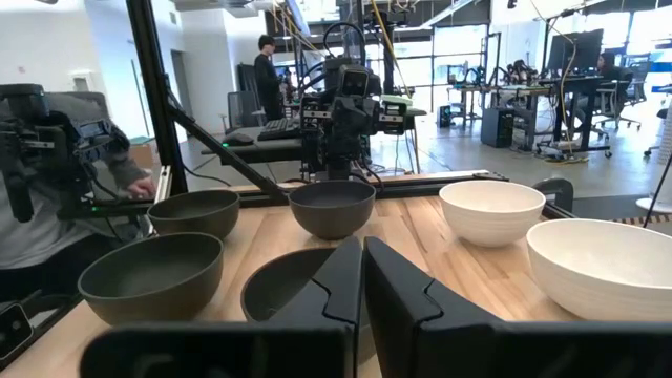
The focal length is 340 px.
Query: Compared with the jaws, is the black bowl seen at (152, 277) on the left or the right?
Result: left
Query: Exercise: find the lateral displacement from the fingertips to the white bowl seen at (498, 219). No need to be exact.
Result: 22 cm to the right
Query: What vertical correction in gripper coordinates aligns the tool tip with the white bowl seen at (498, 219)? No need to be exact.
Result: 15 cm down
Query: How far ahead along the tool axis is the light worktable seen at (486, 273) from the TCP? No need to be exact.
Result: 29 cm
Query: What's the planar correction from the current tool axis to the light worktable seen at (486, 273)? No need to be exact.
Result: 19 cm to the right and 21 cm down
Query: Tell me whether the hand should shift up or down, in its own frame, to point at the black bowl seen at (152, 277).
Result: down
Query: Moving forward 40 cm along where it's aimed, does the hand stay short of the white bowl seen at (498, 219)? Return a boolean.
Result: false
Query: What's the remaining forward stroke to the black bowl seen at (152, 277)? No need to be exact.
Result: 29 cm
